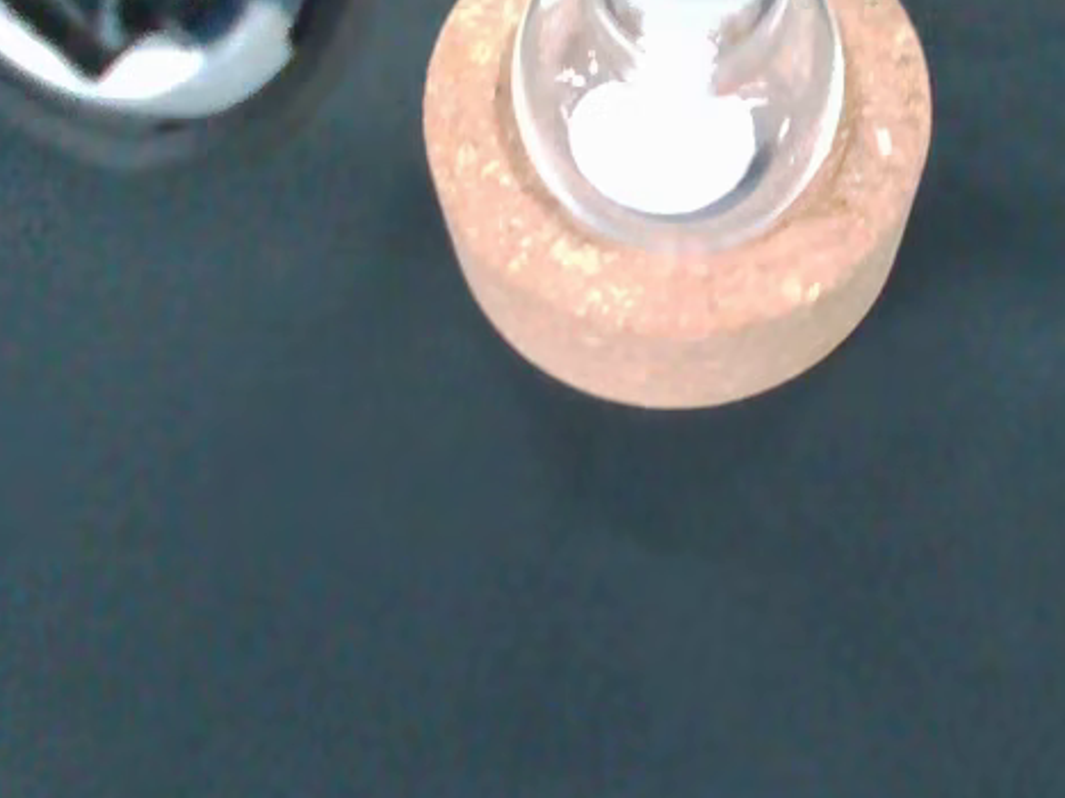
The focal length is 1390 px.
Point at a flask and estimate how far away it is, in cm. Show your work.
Pixel: (669, 135)
Edges: (514, 111), (840, 111)
Size in the image = 840 - 514 = 326 px
Real size ~ 4.9 cm
Distance from the camera = focal length * real size / size in the image = 1390 * 4.9 / 326 = 20.9 cm
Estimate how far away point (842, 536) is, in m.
0.225
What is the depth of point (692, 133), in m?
0.202
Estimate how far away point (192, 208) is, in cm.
24.4
